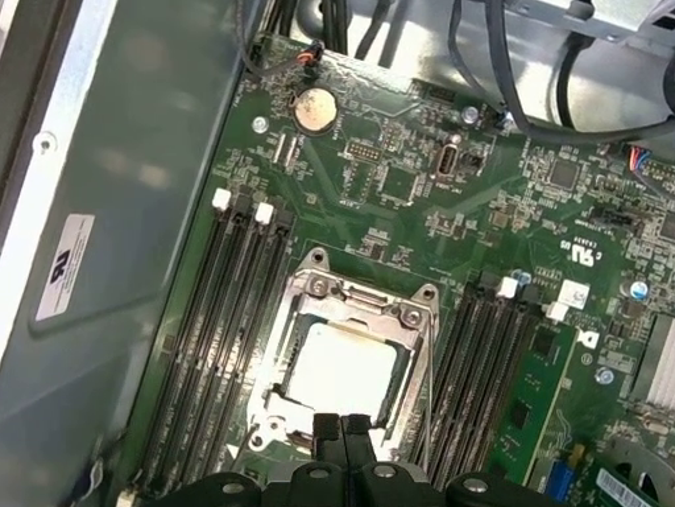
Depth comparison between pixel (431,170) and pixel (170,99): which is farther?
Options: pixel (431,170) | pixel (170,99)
pixel (431,170)
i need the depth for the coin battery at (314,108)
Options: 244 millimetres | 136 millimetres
244 millimetres
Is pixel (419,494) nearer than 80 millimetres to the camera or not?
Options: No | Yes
No
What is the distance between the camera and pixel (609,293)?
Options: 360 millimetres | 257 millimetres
257 millimetres
